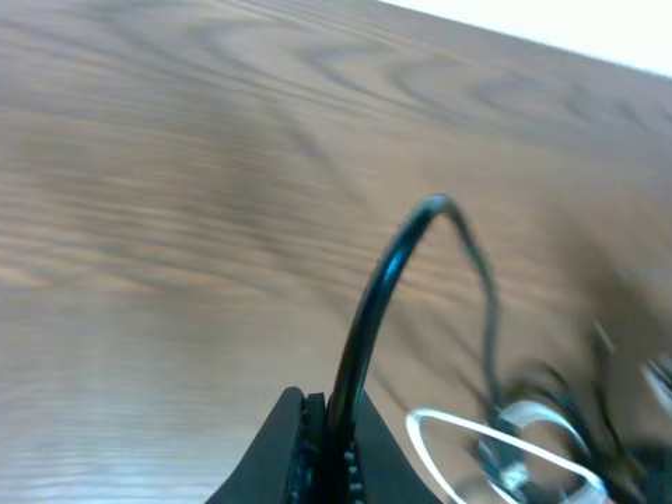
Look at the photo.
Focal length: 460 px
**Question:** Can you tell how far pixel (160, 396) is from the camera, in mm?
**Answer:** 327 millimeters.

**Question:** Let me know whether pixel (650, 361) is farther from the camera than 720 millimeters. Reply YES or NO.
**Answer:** NO.

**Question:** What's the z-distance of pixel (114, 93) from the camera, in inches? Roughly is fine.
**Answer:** 15 inches.

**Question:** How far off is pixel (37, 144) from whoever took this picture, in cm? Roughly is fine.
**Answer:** 35 centimeters.

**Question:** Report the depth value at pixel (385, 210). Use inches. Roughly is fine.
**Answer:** 17 inches.

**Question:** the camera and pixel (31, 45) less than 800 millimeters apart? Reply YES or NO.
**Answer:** YES.

